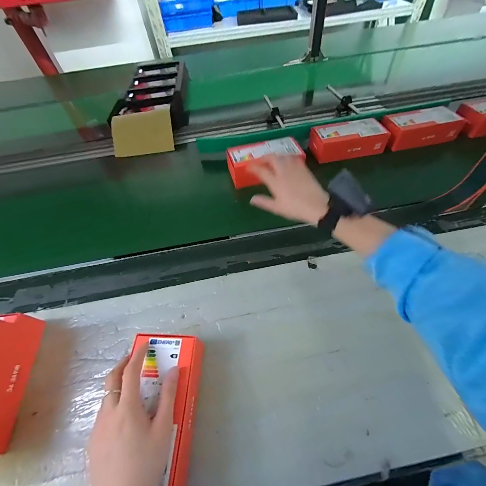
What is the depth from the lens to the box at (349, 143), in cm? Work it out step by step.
Edge pixels: (308, 147), (389, 133)
True size across the view ≈ 22.3 cm
Size in the image = √((389 − 308)² + (147 − 133)²) = 82 px
Focal length ≈ 240 px
Depth = focal length × true size ÷ size in the image = 240 × 22.3 ÷ 82 = 65.3 cm
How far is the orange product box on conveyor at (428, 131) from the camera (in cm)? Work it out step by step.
Edge pixels: (390, 133), (465, 120)
True size across the view ≈ 20.9 cm
Size in the image = √((465 − 390)² + (133 − 120)²) = 76 px
Depth = focal length × true size ÷ size in the image = 240 × 20.9 ÷ 76 = 66.0 cm
